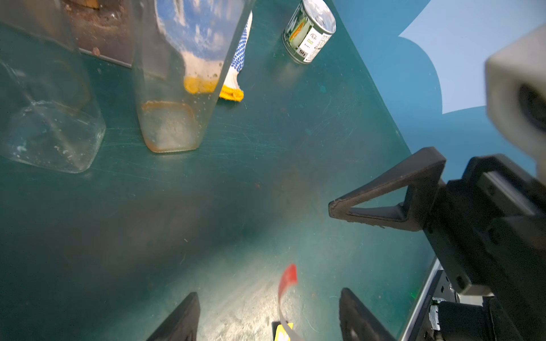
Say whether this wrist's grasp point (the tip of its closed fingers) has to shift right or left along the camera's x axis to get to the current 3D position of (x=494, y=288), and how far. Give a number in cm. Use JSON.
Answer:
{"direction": "right", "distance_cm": 13.6}

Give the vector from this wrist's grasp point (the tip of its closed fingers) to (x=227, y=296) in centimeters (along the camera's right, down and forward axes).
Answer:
(-4.0, 5.0, 9.0)

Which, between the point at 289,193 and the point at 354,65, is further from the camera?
the point at 354,65

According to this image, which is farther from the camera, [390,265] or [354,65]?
[354,65]

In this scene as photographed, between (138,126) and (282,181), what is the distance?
16.8 cm

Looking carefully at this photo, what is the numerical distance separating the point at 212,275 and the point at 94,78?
0.670 ft

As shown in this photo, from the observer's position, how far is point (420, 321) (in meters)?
0.308

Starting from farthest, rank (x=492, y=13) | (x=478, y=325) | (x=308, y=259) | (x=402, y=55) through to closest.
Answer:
1. (x=402, y=55)
2. (x=492, y=13)
3. (x=478, y=325)
4. (x=308, y=259)

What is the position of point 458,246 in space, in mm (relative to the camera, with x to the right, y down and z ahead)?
(133, 40, 133)

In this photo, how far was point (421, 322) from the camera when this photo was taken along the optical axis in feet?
1.006

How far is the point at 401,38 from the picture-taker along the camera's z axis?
455 millimetres

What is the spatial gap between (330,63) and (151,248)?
445mm

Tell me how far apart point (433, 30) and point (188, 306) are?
63.0cm

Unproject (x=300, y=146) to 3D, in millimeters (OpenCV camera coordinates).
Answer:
(47, -56, 291)

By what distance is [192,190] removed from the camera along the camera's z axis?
19.5 cm

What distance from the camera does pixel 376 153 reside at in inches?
15.71

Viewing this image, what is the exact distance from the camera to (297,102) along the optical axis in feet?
1.034

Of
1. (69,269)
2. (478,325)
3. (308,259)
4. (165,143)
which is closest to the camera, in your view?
(69,269)

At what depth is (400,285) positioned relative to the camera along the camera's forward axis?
321mm

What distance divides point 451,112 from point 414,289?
377 millimetres

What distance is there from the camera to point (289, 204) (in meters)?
0.251

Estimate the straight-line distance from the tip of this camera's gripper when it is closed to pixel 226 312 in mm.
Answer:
113

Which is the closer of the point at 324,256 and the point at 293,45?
the point at 324,256

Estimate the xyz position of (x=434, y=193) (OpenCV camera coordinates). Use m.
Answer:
(0.117, 0.005, 0.135)

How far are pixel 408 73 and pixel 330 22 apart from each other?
0.913 feet

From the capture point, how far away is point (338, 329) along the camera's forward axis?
237 mm

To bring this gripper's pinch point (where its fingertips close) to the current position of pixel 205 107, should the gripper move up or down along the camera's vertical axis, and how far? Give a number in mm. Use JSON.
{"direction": "up", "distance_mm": 110}
